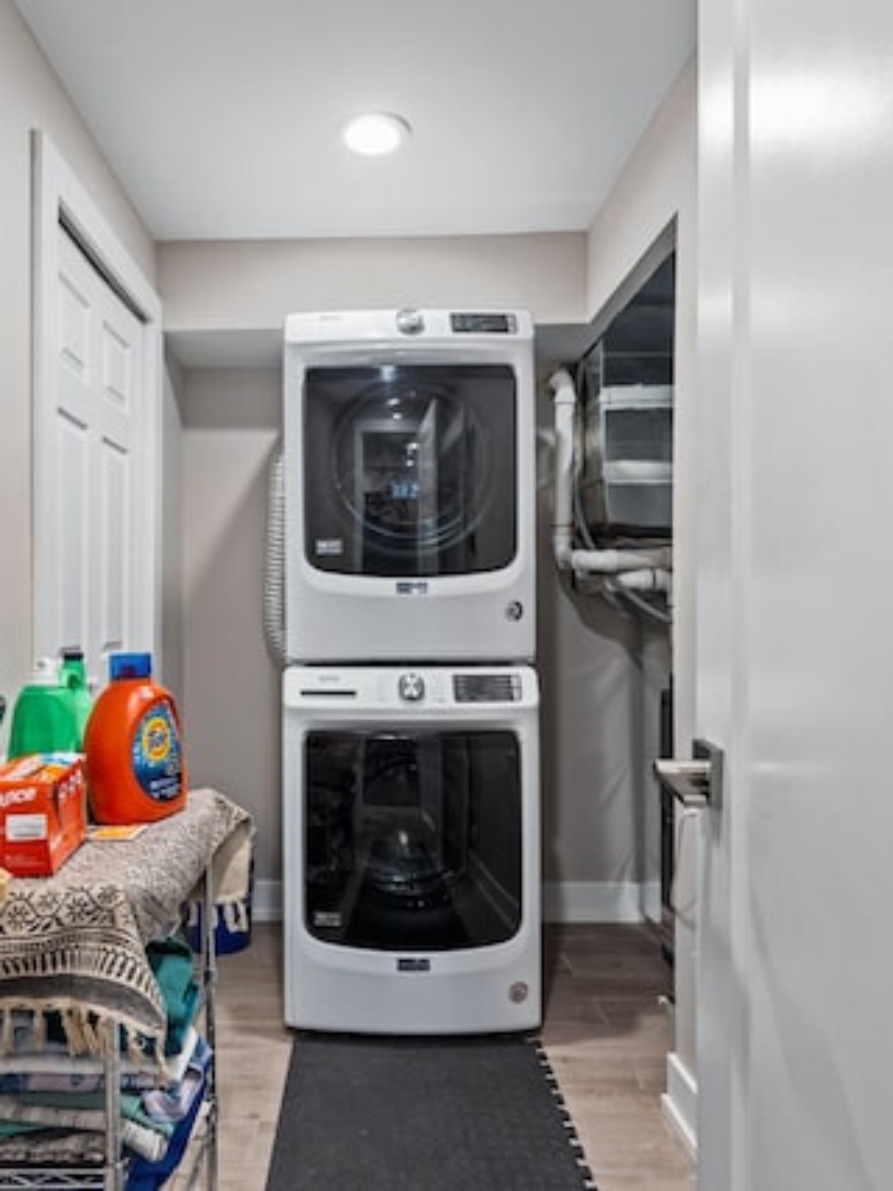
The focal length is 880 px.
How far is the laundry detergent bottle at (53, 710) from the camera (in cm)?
139.8
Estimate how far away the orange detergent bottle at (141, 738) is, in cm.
141.6
